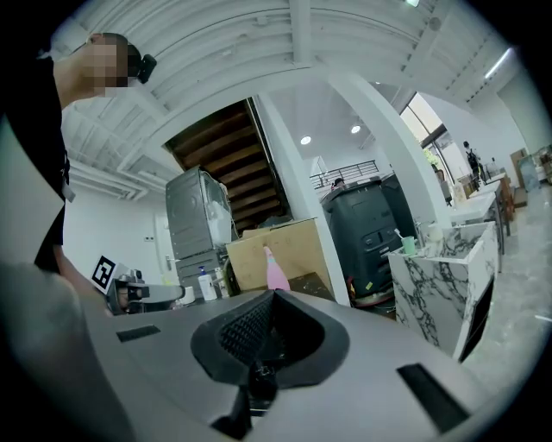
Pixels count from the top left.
Q1. Compare the surface at (x=266, y=168) with the surface at (x=331, y=267): which one is closer to the camera?
A1. The surface at (x=331, y=267)

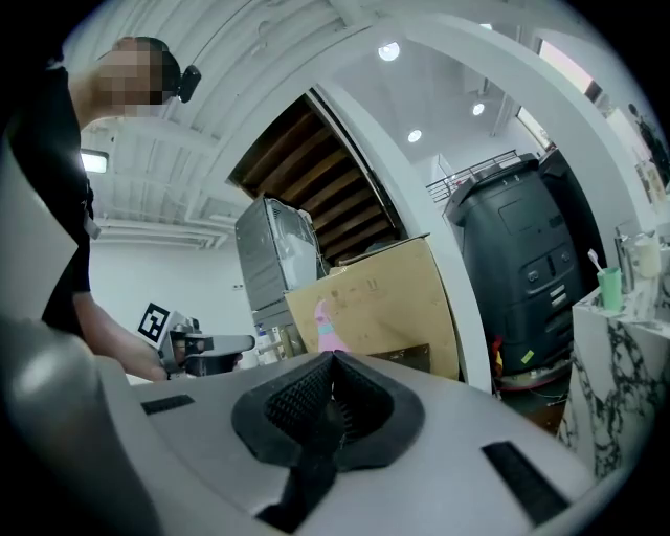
Q2. Compare the surface at (x=376, y=157) with the surface at (x=336, y=277): which one is closer to the camera?
A2. The surface at (x=336, y=277)

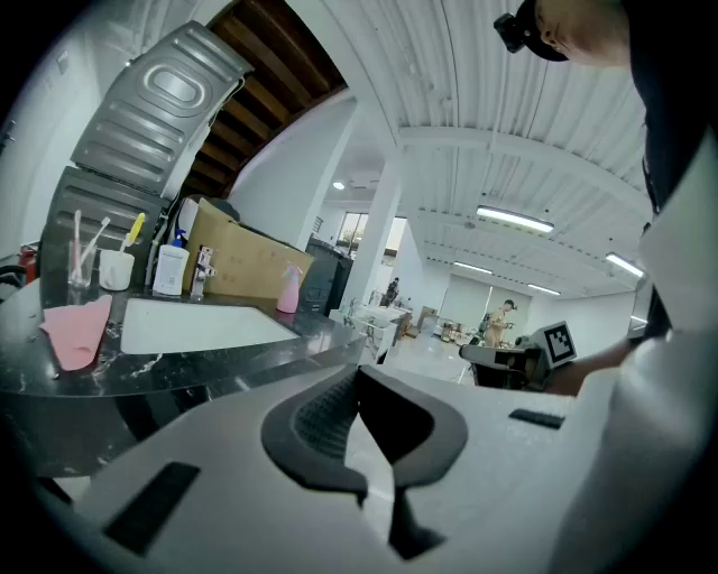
Q3. Compare the surface at (x=230, y=161) with the surface at (x=434, y=248): which one is closer to the camera?
A3. The surface at (x=230, y=161)

